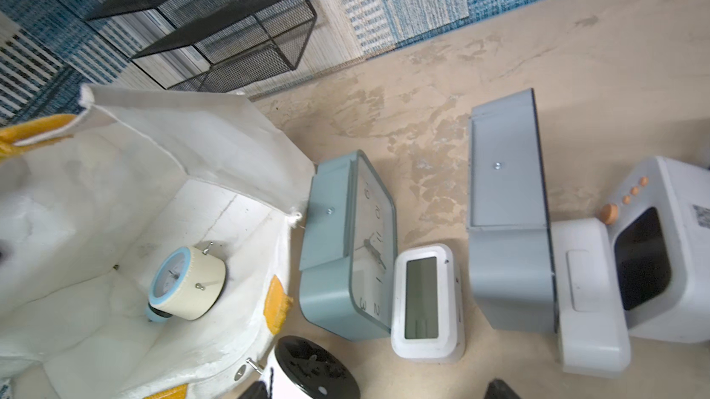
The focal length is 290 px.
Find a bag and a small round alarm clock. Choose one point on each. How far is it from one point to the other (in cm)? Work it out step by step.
Bag: pixel (83, 233), depth ≈ 29.0 cm
Small round alarm clock: pixel (187, 282), depth ≈ 35.7 cm
Difference in the image plane ≈ 8.4 cm
Depth difference = 35.7 - 29.0 = 6.7 cm
Straight-line distance = sqrt(difference in the image plane^2 + depth difference^2) = sqrt(8.4^2 + 6.7^2) = 10.7 cm
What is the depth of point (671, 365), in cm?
17.7
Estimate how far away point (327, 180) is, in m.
0.246
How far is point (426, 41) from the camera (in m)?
0.510
